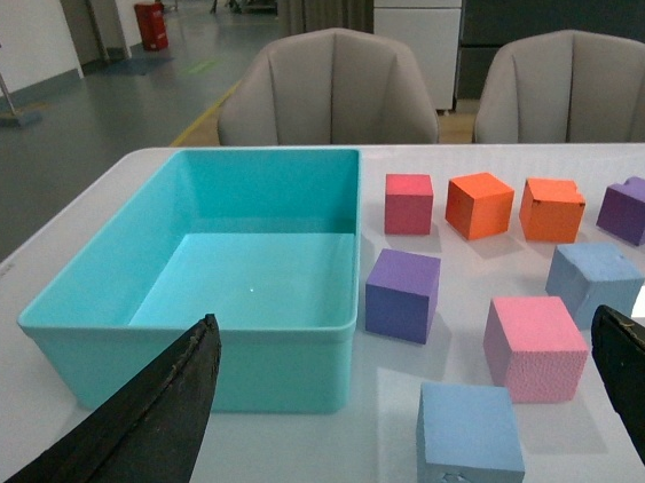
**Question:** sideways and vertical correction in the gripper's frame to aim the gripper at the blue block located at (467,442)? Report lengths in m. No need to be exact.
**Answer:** right: 0.06 meters; down: 0.19 meters

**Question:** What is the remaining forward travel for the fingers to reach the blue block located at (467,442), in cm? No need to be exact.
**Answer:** 9 centimeters

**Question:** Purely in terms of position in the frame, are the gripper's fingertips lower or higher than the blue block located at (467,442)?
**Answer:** higher

